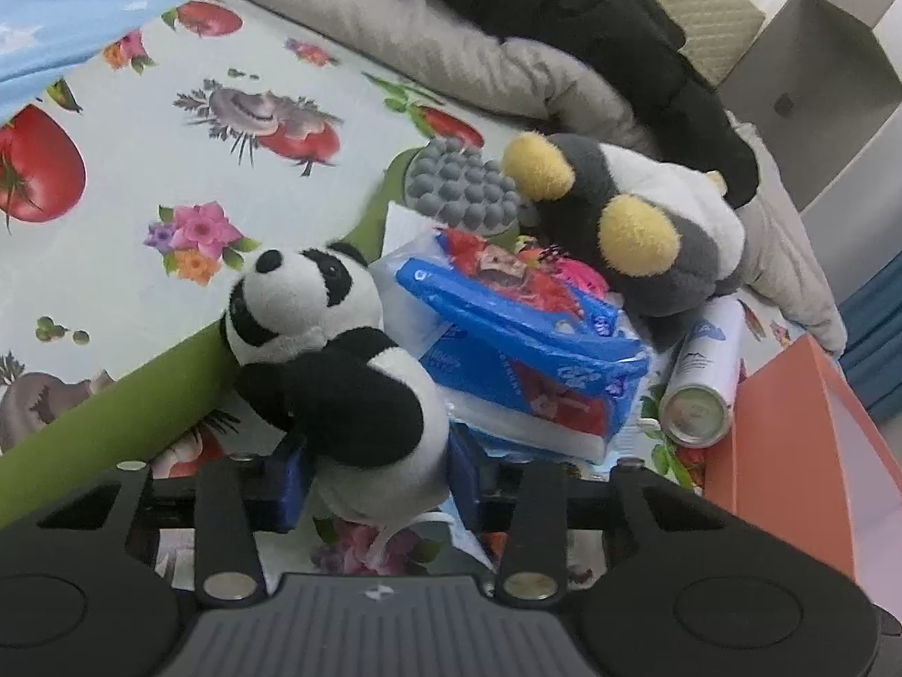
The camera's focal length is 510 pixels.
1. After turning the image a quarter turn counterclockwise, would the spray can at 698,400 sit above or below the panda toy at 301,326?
above
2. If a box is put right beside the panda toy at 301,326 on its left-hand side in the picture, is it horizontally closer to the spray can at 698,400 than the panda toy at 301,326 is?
no
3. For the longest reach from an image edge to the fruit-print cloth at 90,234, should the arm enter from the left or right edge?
right
